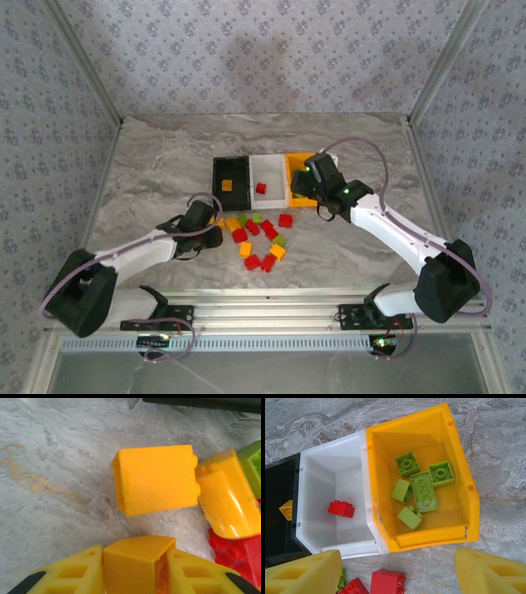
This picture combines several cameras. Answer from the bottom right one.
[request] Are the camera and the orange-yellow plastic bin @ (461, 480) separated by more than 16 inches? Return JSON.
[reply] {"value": false}
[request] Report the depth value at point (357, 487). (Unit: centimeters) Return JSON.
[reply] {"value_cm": 30.5}
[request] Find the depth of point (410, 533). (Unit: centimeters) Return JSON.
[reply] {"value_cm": 21.1}
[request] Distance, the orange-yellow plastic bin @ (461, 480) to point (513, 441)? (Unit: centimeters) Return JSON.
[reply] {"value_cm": 13.6}
